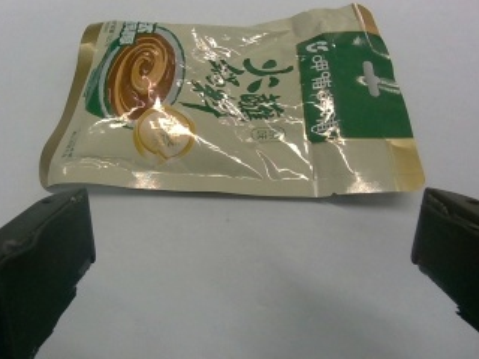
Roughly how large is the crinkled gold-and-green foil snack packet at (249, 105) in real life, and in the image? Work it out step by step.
Actual size: about 17.5 cm
Edge pixels: (61, 119), (401, 95)
Size in pixels = sqrt((401 - 61)^2 + (119 - 95)^2) = 341 px
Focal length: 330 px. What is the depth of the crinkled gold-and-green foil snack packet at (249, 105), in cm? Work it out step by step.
Depth = focal length * actual size / size in pixels = 330 * 17.5 / 341 = 16.9 cm
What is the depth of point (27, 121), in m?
0.18
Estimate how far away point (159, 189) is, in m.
0.15
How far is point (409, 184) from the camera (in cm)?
14.0
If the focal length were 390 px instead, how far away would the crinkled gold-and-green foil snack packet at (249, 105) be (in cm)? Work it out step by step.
Depth = focal length * actual size / size in pixels = 390 * 17.5 / 341 = 20.0 cm
